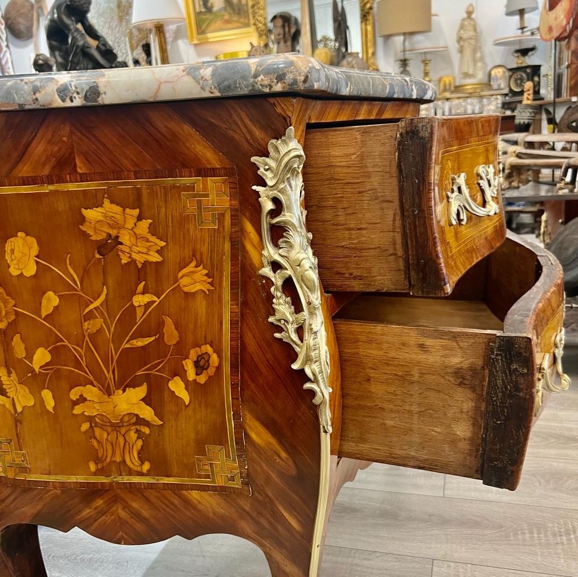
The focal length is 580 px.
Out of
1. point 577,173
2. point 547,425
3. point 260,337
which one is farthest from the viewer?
point 577,173

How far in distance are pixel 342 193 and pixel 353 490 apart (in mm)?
792

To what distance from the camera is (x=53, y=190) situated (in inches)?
22.1

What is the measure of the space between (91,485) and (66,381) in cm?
13

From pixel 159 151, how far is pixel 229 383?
24cm

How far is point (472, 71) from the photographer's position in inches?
144

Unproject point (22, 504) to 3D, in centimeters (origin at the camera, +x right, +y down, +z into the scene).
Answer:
(-32, 26, 69)

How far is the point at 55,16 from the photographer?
1.17 metres

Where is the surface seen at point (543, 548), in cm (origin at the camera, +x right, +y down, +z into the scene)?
(43, 44, 97)

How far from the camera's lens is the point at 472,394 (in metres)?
0.59

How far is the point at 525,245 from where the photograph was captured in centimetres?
101

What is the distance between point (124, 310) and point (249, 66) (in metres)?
0.27

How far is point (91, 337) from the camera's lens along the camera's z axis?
0.60 metres

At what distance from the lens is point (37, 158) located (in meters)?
0.56

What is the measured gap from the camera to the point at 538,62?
361 centimetres

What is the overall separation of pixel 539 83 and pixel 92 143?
12.0 ft

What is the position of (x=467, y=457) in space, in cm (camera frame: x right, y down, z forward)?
(19, 18, 61)

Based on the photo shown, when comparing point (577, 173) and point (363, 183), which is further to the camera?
point (577, 173)

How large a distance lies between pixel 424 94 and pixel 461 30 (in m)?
3.27

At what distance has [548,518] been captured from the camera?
3.45 ft

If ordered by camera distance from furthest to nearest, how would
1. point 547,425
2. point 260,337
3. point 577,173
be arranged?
point 577,173
point 547,425
point 260,337

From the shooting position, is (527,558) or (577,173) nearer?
(527,558)
